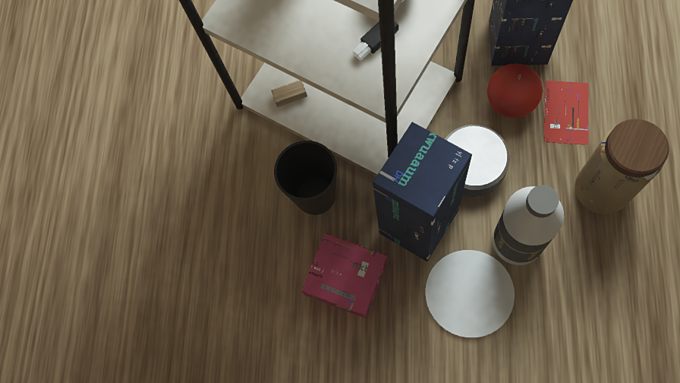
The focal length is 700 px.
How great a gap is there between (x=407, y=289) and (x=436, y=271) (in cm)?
4.2

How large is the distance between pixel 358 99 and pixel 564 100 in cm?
33.2

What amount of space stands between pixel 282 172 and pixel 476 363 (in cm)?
31.5

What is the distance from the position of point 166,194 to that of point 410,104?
336 millimetres

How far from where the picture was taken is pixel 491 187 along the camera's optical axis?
2.757 feet

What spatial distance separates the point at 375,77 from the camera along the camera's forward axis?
70.7 cm

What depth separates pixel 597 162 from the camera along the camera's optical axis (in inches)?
29.64

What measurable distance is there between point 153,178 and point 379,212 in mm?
323

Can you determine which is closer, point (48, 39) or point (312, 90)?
point (312, 90)

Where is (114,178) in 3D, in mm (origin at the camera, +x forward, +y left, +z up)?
(917, 295, 17)

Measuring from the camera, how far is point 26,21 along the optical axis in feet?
3.304

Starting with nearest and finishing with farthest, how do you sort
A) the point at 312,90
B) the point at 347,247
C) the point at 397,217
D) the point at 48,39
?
the point at 397,217, the point at 347,247, the point at 312,90, the point at 48,39

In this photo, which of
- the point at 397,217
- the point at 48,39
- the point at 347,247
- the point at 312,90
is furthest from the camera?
the point at 48,39

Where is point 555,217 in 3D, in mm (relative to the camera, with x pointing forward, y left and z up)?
(712, -219, -27)

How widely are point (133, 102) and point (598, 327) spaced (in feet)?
2.160

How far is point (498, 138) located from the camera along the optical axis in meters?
0.850

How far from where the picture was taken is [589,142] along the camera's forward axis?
2.870ft

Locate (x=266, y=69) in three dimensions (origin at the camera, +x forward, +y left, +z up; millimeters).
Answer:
(935, 98, 163)

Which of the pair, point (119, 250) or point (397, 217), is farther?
point (119, 250)

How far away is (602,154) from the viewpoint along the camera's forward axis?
2.420 feet

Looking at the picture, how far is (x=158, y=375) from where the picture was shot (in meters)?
0.831

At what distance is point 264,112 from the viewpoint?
0.915 metres

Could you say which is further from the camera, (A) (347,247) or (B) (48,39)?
(B) (48,39)
